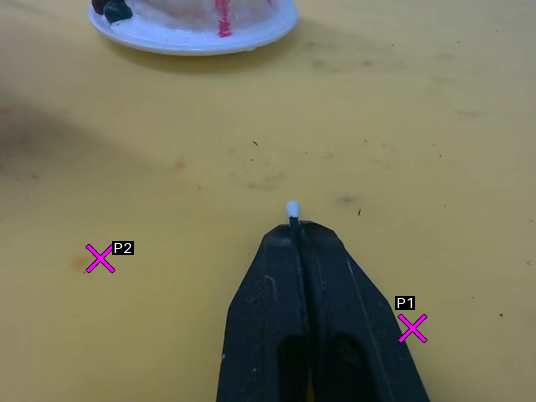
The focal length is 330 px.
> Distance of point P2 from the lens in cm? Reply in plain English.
That's 9.6 cm.
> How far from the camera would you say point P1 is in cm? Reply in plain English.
I'd estimate 8.7 cm.
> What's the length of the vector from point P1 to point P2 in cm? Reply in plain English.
Estimated: 9.2 cm.
